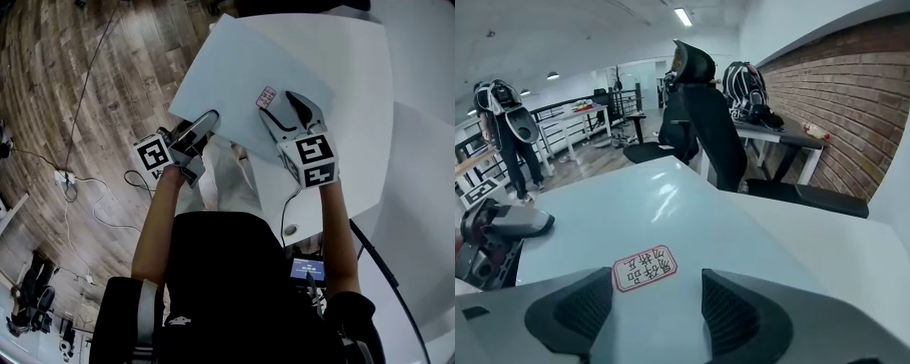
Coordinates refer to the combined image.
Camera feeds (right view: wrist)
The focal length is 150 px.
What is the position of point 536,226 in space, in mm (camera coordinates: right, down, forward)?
(-145, 43, 106)

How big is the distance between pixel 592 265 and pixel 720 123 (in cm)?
71.2

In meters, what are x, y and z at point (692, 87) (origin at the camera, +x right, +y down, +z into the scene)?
(0.048, -0.359, 0.539)

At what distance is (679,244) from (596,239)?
0.233 feet

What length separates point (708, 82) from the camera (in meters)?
0.713

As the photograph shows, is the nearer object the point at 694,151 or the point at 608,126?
the point at 694,151

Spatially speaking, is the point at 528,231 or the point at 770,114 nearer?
the point at 528,231

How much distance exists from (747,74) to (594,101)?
12.132 ft

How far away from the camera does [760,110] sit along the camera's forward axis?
91.5 centimetres

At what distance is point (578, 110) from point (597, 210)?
3187 millimetres

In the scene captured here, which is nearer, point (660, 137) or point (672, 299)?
point (672, 299)

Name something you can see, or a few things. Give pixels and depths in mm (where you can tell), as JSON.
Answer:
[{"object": "brick wall", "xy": [841, 98]}, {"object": "sticker", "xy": [644, 267]}, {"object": "board", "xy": [640, 208], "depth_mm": 138}]

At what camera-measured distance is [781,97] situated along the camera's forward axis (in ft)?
5.045

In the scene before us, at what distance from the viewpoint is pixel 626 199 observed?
0.145 metres

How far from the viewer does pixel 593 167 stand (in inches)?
79.82

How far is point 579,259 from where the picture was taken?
96mm

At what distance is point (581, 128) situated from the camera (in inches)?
125.98

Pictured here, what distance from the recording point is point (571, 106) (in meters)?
2.429
